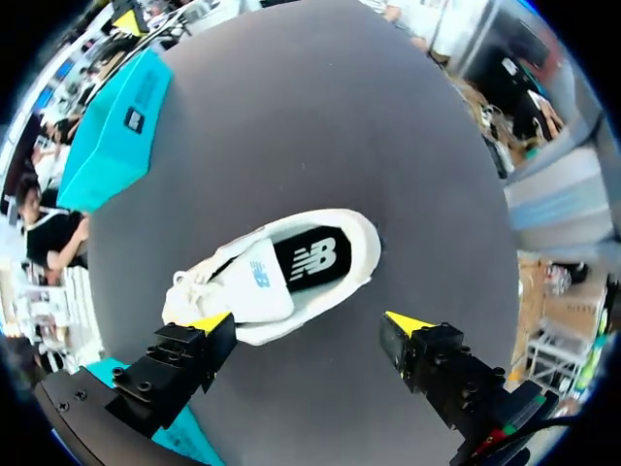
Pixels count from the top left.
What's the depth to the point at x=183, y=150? The point at x=183, y=150 sits about 0.297 m away.
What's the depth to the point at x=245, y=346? The point at x=245, y=346 sits about 0.249 m away.
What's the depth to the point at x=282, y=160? The point at x=282, y=160 sits about 0.273 m away.
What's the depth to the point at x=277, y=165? The point at x=277, y=165 sits about 0.273 m away.
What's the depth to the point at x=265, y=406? The point at x=265, y=406 sits about 0.234 m away.
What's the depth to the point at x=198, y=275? The point at x=198, y=275 sits about 0.176 m away.
